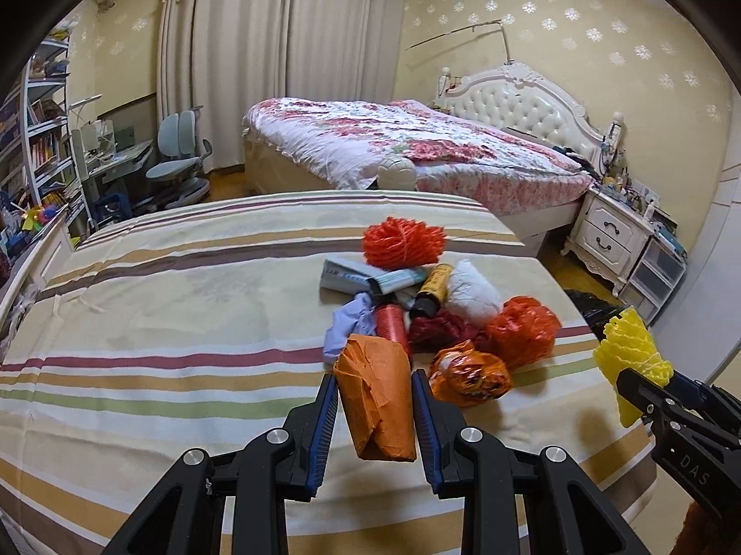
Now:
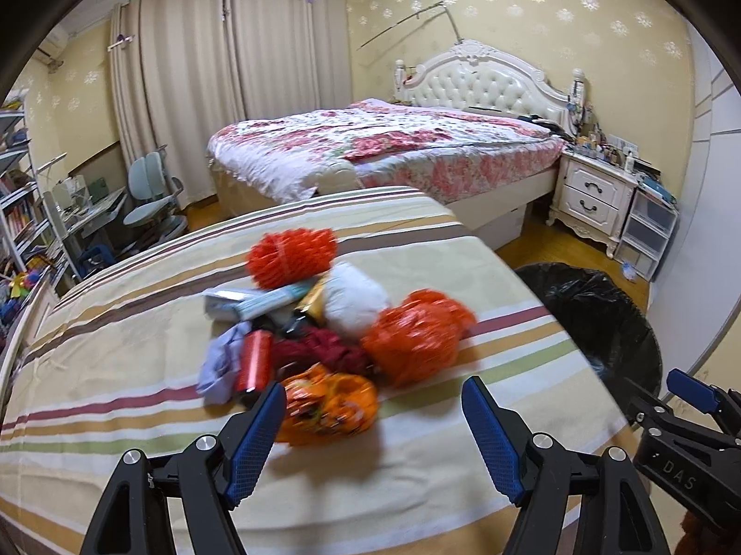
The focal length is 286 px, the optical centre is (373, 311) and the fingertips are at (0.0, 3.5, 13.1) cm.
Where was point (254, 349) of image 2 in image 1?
[392, 320]
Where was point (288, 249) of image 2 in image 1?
[411, 237]
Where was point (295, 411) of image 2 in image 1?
[470, 375]
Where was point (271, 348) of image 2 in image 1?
[405, 322]
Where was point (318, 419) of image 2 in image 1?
[481, 384]
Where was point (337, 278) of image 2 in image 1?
[465, 273]
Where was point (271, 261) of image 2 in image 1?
[394, 244]
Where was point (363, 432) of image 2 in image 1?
[494, 399]
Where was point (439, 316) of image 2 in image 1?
[545, 317]
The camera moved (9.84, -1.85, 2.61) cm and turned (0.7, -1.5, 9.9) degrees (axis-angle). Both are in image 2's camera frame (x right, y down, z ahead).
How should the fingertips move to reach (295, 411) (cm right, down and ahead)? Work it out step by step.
Same point in image 1: (470, 375)
Lens distortion: small
With the camera's turn undone = (470, 375) rotated by (-0.7, 1.5, -9.9) degrees = (489, 361)
Disparity in x = 489 − 295 = 194 px
Pixels from centre = 489 − 373 = 116 px
Depth = (focal length × move right − pixels from centre × move ahead) ÷ disparity = (286 × 9.84 − 116 × 2.61) ÷ 194 = (2814.24 − 302.76) ÷ 194 = 2511.48 ÷ 194 = 12.9 cm
Right of the camera ≈ -3.8 cm
Down from the camera ≈ 4.8 cm
From the fingertips = (right, down, depth) − fingertips = (-3.8, 4.8, 12.9) − (0.0, 3.5, 13.1) = (-3.8, 1.3, -0.2) cm
Between the fingers? maybe
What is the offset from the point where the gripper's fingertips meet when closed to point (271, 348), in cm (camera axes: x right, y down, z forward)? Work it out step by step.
Same point in image 1: (405, 322)
Lens distortion: small
With the camera's turn undone = (405, 322) rotated by (-0.7, 1.5, -9.9) degrees = (414, 319)
Disparity in x = 414 − 271 = 143 px
Pixels from centre = 414 − 373 = 41 px
Depth = (focal length × move right − pixels from centre × move ahead) ÷ disparity = (286 × 9.84 − 41 × 2.61) ÷ 143 = (2814.24 − 107.01) ÷ 143 = 2707.23 ÷ 143 = 18.9 cm
Right of the camera ≈ -7.1 cm
Down from the camera ≈ 2.5 cm
From the fingertips = (right, down, depth) − fingertips = (-7.1, 2.5, 18.9) − (0.0, 3.5, 13.1) = (-7.1, -1.0, 5.8) cm
Between the fingers? no
